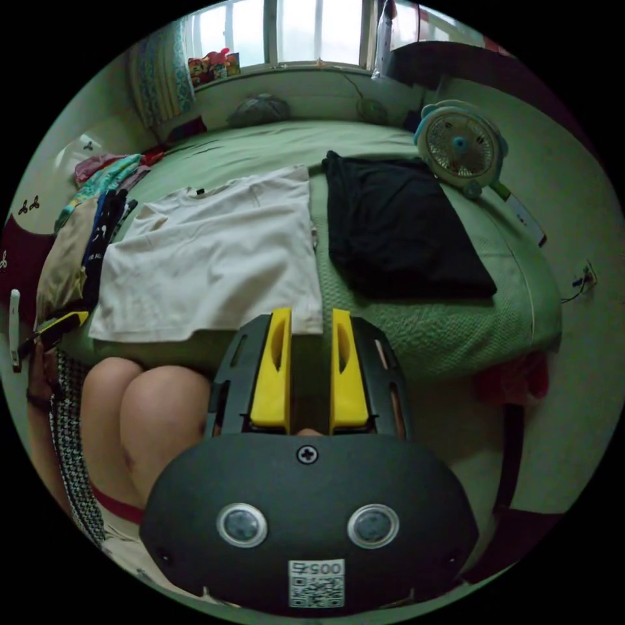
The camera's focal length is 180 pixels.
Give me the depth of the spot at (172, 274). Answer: The camera is 240 mm from the spot at (172, 274).
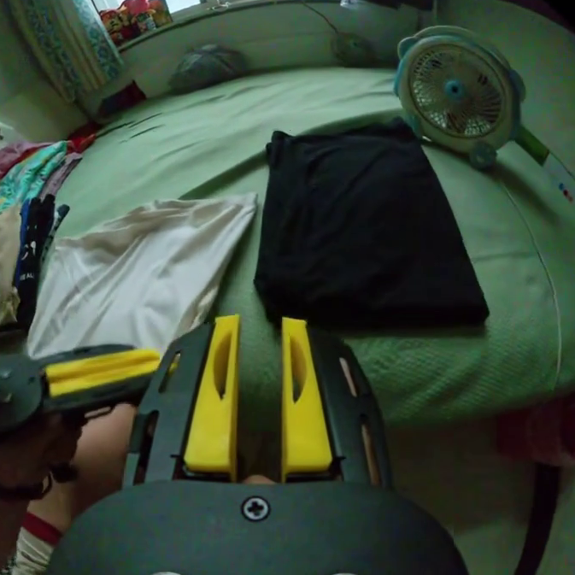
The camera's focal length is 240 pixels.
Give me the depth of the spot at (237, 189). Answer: The camera is 402 mm from the spot at (237, 189).
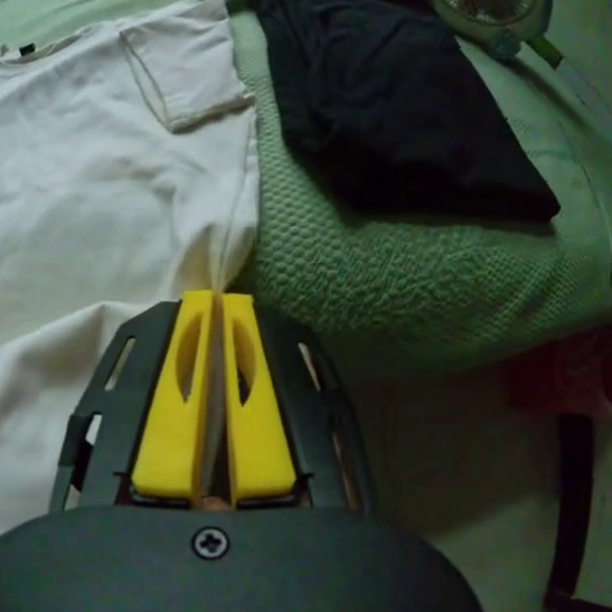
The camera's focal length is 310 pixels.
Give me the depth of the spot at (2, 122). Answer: The camera is 177 mm from the spot at (2, 122).
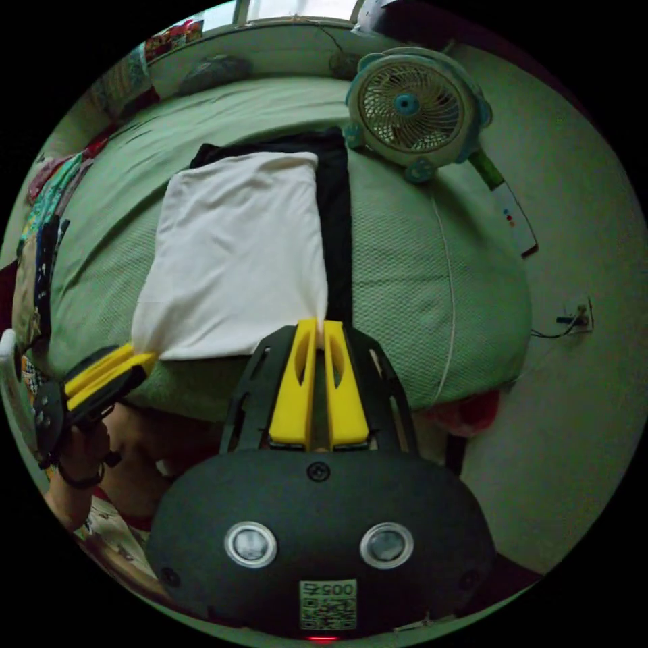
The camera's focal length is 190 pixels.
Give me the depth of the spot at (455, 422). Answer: The camera is 477 mm from the spot at (455, 422).
